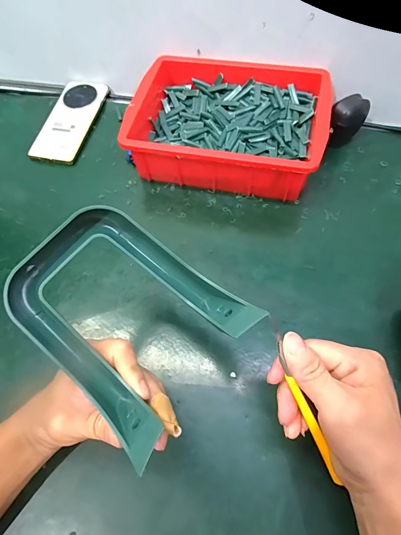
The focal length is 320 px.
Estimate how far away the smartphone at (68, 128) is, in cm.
50.2
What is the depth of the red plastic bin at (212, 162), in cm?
43.9
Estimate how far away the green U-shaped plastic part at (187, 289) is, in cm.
24.1
